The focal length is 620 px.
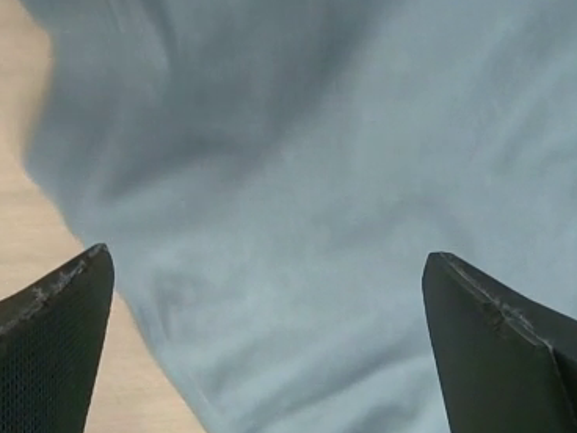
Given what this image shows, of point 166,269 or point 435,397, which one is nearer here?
point 166,269

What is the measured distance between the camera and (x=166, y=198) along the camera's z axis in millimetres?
249

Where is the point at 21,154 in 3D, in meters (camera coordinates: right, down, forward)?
(-0.101, -0.024, 0.231)

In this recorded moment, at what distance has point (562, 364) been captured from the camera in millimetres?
81

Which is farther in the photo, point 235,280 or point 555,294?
point 555,294

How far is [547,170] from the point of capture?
0.272m

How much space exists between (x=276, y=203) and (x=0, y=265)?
0.379ft

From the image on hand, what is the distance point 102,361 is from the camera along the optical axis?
28.1cm

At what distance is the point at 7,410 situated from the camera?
0.090m

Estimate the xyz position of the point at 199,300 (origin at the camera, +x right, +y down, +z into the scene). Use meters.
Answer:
(-0.039, 0.037, 0.274)

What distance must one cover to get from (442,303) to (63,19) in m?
0.162

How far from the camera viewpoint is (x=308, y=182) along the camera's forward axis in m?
0.256

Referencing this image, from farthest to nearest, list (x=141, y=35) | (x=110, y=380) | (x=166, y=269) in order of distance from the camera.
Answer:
(x=110, y=380), (x=166, y=269), (x=141, y=35)

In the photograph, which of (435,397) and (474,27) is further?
(435,397)

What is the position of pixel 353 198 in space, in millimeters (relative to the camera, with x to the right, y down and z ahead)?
(28, -8, 263)

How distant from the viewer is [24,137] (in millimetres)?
228

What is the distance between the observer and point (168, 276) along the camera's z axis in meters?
0.266

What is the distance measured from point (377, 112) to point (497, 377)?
0.159 m

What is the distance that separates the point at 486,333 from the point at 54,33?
0.179 m

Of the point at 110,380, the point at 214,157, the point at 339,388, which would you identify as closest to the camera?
the point at 214,157

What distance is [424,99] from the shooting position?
0.247 m

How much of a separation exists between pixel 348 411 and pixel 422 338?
0.181ft

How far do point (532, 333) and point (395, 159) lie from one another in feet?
0.554
